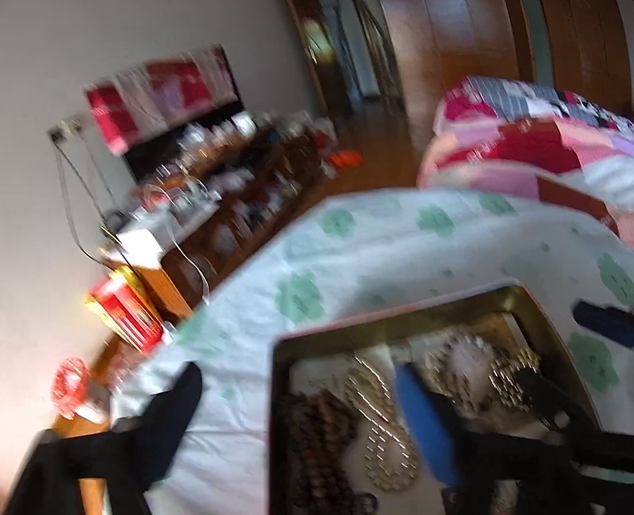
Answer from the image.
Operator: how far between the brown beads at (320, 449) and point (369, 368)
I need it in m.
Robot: Roughly 0.078m in a straight line.
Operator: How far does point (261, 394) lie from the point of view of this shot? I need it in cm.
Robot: 21.3cm, roughly.
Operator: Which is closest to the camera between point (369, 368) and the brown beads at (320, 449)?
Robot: The closer one is the brown beads at (320, 449).
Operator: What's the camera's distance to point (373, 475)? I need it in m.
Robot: 0.145m.
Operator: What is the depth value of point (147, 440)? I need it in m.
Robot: Roughly 0.061m from the viewpoint.
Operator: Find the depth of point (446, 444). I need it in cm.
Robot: I'd estimate 6.7cm.
